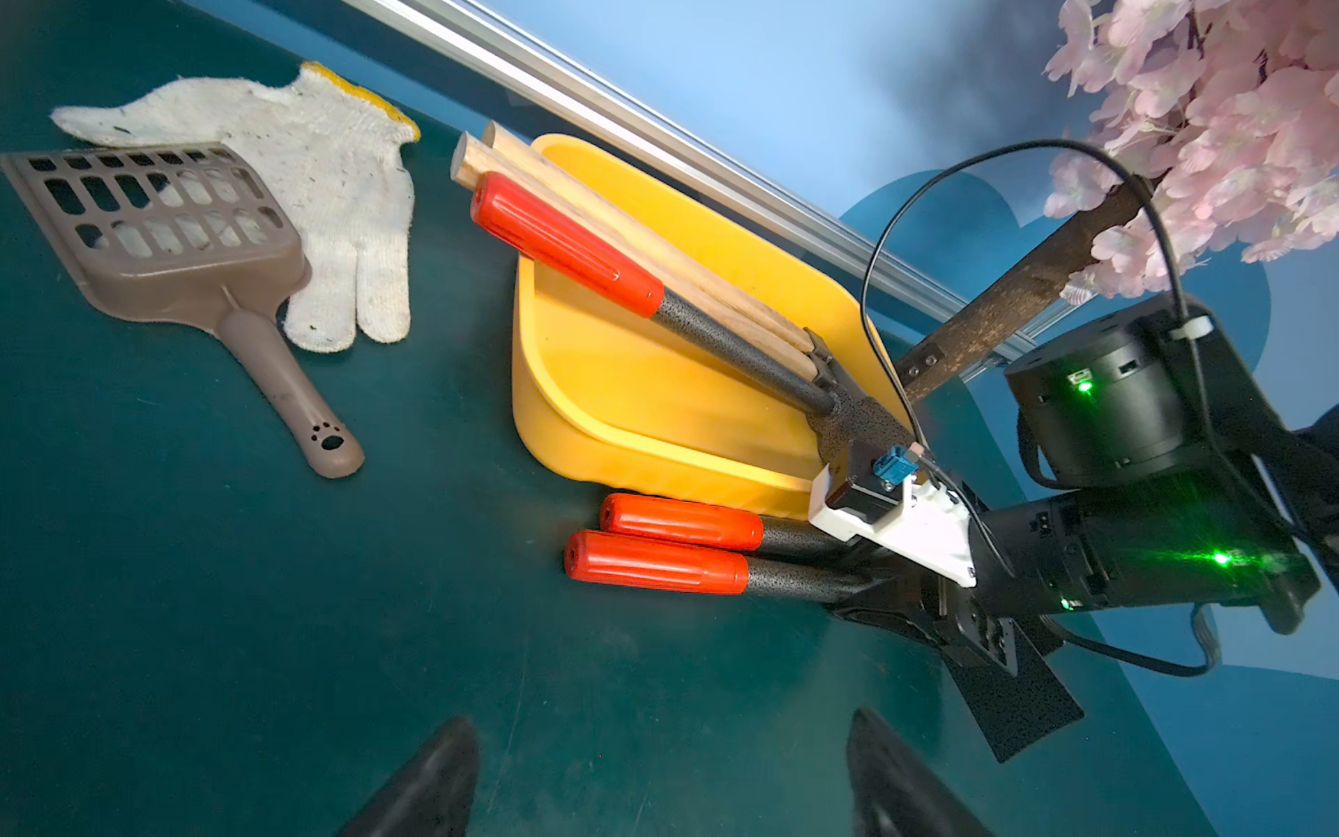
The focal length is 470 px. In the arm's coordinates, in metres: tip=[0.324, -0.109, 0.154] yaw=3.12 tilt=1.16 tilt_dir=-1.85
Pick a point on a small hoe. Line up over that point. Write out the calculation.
Small hoe: at (656, 562)
Going straight down, the gripper lands at: (487, 769)
Error right in the picture: about 0.065 m
Error up in the picture: about 0.089 m
Picture right, in the arm's axes = (cos(yaw), sin(yaw)) = (cos(3.12), sin(3.12)) = (-1.000, 0.022)
Picture up, in the arm's axes = (-sin(yaw), cos(yaw)) = (-0.022, -1.000)
Move = error right * picture right + error up * picture up = 0.065 * (-1.000, 0.022) + 0.089 * (-0.022, -1.000) = (-0.067, -0.088) m
New position = tip + move = (0.324, -0.109) + (-0.067, -0.088) = (0.257, -0.197) m
Distance to move = sqrt((-0.067)^2 + (-0.088)^2) = 0.111 m
Lined up before the move (within 0.02 m)? 0.111 >= 0.02, so no
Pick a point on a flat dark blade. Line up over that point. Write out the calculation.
Flat dark blade: at (1015, 696)
Going straight down, the gripper lands at: (487, 769)
Error right in the picture: about 0.263 m
Error up in the picture: about 0.035 m
Picture right, in the arm's axes = (cos(yaw), sin(yaw)) = (cos(3.12), sin(3.12)) = (-1.000, 0.022)
Picture up, in the arm's axes = (-sin(yaw), cos(yaw)) = (-0.022, -1.000)
Move = error right * picture right + error up * picture up = 0.263 * (-1.000, 0.022) + 0.035 * (-0.022, -1.000) = (-0.264, -0.029) m
New position = tip + move = (0.324, -0.109) + (-0.264, -0.029) = (0.060, -0.138) m
Distance to move = sqrt((-0.264)^2 + (-0.029)^2) = 0.266 m
Lined up before the move (within 0.02 m)? 0.266 >= 0.02, so no
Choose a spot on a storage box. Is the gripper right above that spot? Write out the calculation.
Storage box: at (565, 448)
Going straight down, the gripper lands at: (487, 769)
Error right in the picture: about 0.003 m
Error up in the picture: about 0.129 m
Picture right, in the arm's axes = (cos(yaw), sin(yaw)) = (cos(3.12), sin(3.12)) = (-1.000, 0.022)
Picture up, in the arm's axes = (-sin(yaw), cos(yaw)) = (-0.022, -1.000)
Move = error right * picture right + error up * picture up = 0.003 * (-1.000, 0.022) + 0.129 * (-0.022, -1.000) = (-0.006, -0.129) m
New position = tip + move = (0.324, -0.109) + (-0.006, -0.129) = (0.318, -0.238) m
Distance to move = sqrt((-0.006)^2 + (-0.129)^2) = 0.129 m
Lined up (within 0.02 m)? 0.129 >= 0.02, so no
